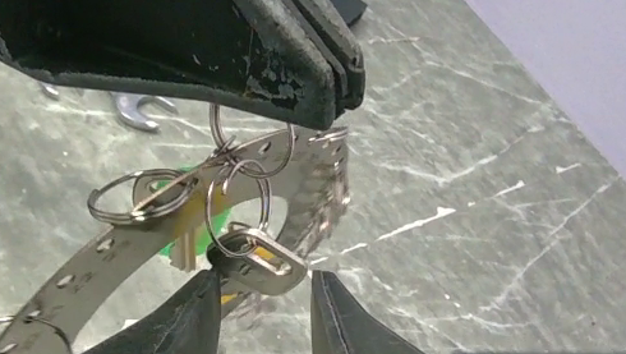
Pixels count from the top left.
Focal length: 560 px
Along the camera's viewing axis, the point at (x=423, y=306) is 450 millimeters out.
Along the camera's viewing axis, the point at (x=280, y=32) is 96 millimeters out.
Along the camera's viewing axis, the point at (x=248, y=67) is 105 millimeters out.
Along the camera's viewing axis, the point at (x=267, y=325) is 388 millimeters out.
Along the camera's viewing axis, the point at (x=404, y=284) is 456 millimeters out.
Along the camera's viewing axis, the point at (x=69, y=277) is 128 millimeters out.
